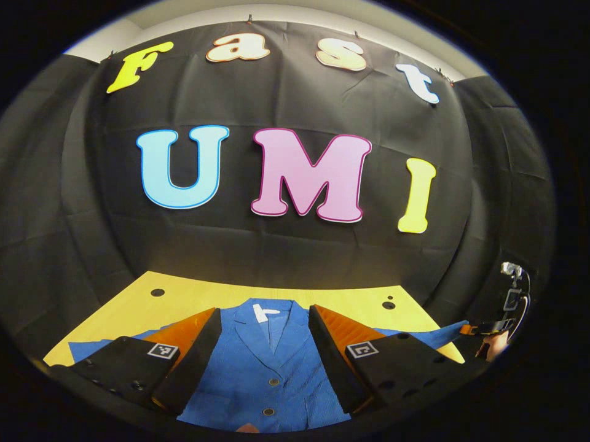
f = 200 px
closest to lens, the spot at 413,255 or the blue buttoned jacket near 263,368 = The blue buttoned jacket near 263,368
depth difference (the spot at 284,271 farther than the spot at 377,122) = 163 mm
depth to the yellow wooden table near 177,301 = 542 mm
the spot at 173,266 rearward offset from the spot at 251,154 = 116 mm
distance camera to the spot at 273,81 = 473 mm
